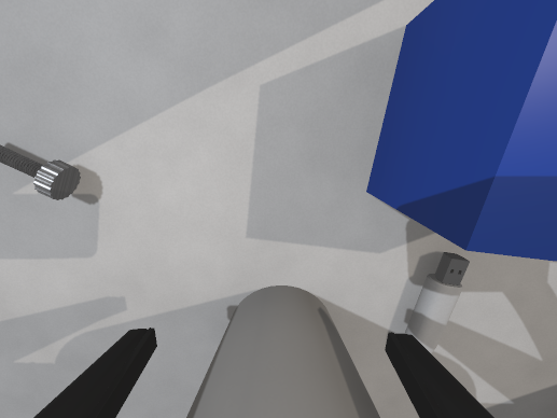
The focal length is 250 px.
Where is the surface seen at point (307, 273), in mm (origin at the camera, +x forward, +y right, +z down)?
(116, 14, 31)

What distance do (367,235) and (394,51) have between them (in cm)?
7.0

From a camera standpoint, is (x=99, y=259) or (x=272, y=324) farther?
(x=99, y=259)

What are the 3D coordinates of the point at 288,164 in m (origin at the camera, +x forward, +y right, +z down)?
(0.103, 0.004, -0.017)

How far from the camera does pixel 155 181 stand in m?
0.105

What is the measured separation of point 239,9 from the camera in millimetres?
90

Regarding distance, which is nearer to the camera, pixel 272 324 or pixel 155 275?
pixel 272 324

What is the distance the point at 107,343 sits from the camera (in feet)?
0.415

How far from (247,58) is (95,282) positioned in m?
0.119

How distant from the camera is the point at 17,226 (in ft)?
0.362

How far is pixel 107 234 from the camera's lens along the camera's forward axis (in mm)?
111

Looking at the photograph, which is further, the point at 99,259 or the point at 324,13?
the point at 99,259

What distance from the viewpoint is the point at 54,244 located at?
113 millimetres

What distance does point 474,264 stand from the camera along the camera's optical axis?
0.115m

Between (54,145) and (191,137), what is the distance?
0.055 meters

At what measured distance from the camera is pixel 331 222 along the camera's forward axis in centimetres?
11.0

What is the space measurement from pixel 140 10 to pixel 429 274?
0.154 m
